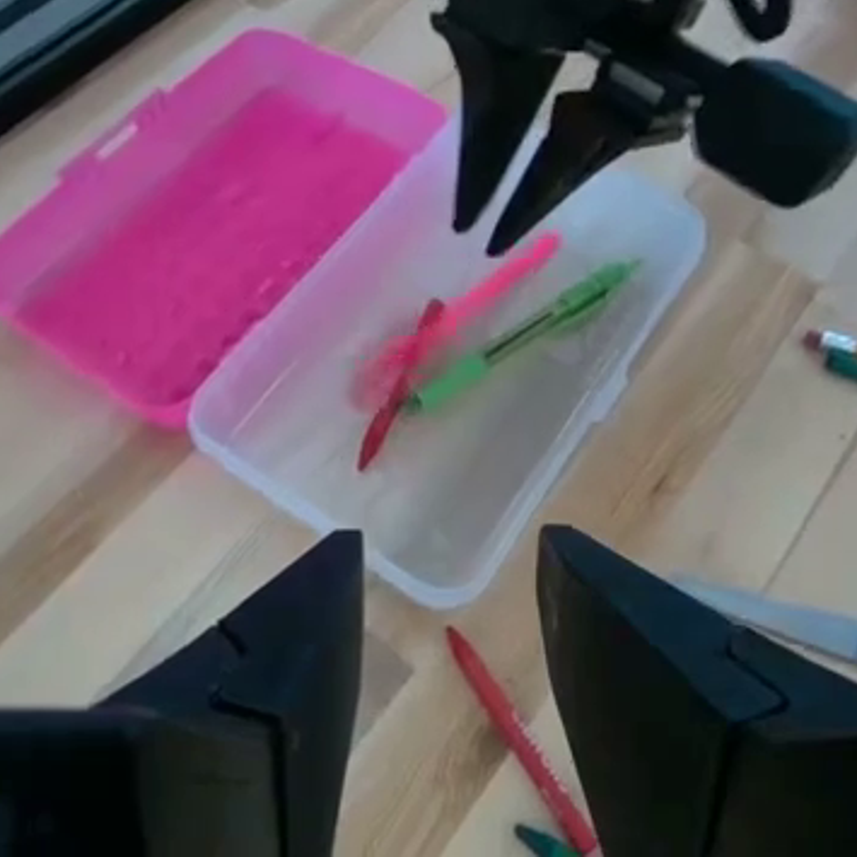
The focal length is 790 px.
**If horizontal pixel positions are counted from the image's left edge, is the green pen at [537, 324]'s value smaller or larger than the gripper's?
[A] larger
[B] smaller**
A

**If a banner gradually covered the image from the top down, which of the red pen at [505, 713] or the green pen at [537, 324] would be hidden first?
[A] the red pen
[B] the green pen**
B

**To open up the sideways distance to the green pen at [537, 324], should the arm shift left or right as seen by the wrist camera?
[A] right
[B] left**
B

